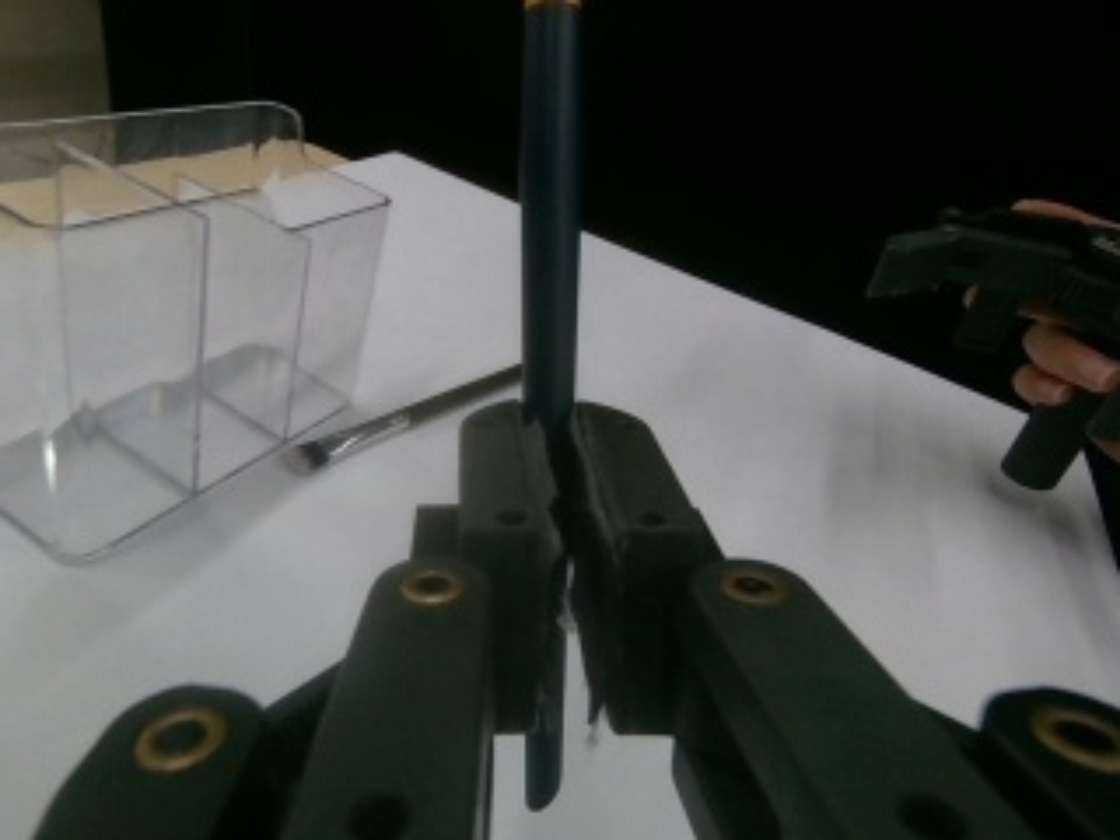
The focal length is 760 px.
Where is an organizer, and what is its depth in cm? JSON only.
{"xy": [145, 253], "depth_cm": 17.8}
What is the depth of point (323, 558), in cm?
23.6
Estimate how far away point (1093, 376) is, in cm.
30.1
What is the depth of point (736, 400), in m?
0.385
